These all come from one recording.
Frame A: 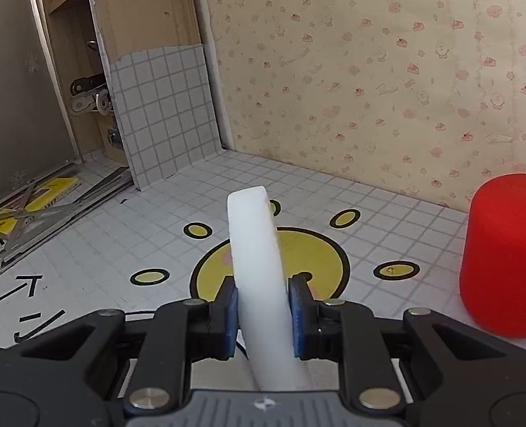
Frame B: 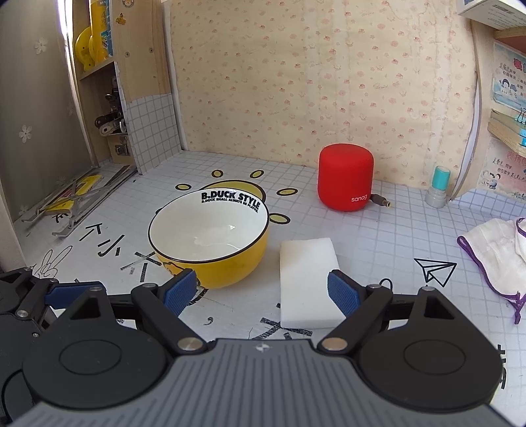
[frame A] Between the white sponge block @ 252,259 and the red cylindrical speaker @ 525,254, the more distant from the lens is the red cylindrical speaker.
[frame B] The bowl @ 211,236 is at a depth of 0.267 m.
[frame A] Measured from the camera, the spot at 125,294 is 0.291 m away.
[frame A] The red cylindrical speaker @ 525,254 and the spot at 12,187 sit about 0.642 m from each other.
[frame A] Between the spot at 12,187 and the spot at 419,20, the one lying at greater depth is the spot at 12,187.
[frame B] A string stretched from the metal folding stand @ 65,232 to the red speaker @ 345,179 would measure 0.450 m.
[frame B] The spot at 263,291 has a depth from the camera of 0.236 m.
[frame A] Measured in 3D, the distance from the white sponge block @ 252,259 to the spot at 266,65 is 0.321 m.
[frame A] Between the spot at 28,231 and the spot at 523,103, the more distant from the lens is the spot at 28,231.
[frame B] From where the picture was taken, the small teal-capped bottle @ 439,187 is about 0.315 m away.
